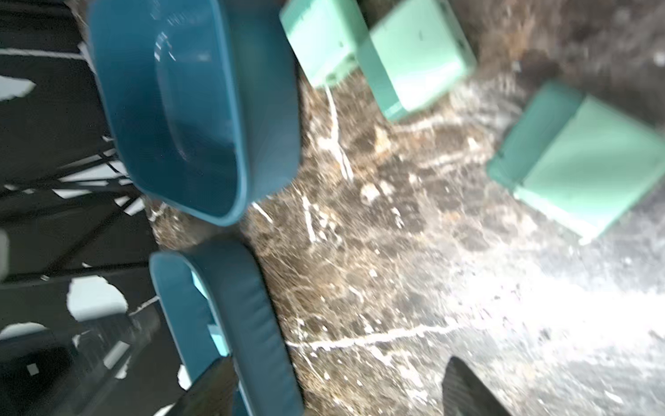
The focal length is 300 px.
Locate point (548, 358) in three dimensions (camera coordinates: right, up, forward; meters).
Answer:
(0.118, -0.076, 0.167)

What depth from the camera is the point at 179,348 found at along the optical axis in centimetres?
42.0

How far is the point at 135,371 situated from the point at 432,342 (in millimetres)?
608

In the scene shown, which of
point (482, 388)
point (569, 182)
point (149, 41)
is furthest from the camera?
point (149, 41)

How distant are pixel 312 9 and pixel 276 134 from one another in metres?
0.075

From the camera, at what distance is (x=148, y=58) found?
329 millimetres

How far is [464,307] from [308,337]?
0.186 metres

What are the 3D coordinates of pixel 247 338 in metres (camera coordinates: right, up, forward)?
(-0.084, -0.120, 0.306)

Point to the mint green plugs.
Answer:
(417, 49)

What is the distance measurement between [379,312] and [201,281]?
163 mm

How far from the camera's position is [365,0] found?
168mm

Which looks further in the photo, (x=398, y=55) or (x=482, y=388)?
(x=398, y=55)

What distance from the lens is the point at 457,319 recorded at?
0.645 ft

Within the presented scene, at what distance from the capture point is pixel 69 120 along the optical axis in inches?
20.47

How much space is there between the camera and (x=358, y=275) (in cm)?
24.6

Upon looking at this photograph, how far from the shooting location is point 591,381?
15.7 cm

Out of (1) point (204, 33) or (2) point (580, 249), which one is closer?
(2) point (580, 249)

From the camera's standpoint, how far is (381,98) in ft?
0.499
